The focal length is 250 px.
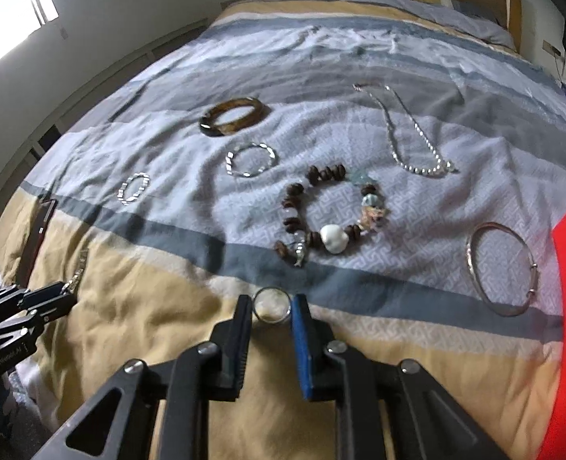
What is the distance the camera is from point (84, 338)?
0.125 metres

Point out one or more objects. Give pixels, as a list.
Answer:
- bead bracelet [331, 217]
- twisted silver bracelet [252, 160]
- small silver bracelet [132, 188]
- thin silver bangle [502, 269]
- brown bangle [232, 115]
- chain necklace [414, 138]

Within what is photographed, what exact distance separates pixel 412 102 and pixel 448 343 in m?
0.247

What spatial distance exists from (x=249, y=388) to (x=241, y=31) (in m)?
1.051

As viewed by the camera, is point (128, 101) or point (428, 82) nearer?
point (428, 82)

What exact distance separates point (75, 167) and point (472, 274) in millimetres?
514

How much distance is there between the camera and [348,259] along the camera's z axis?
0.437 ft

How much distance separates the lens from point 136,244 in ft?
0.559

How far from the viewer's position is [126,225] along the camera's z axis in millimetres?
185

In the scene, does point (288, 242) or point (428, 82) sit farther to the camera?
point (428, 82)

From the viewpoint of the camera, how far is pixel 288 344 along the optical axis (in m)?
0.112

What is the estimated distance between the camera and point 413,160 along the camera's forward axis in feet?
0.555

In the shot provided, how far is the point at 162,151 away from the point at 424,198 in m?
0.258

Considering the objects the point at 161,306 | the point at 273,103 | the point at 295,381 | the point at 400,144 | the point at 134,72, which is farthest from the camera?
the point at 134,72

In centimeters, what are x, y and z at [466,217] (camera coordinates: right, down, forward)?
(12.9, -1.0, 13.5)

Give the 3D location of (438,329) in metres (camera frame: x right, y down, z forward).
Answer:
(0.083, 0.051, 0.102)

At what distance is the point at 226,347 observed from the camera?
3.02 inches

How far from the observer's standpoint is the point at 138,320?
0.132 m
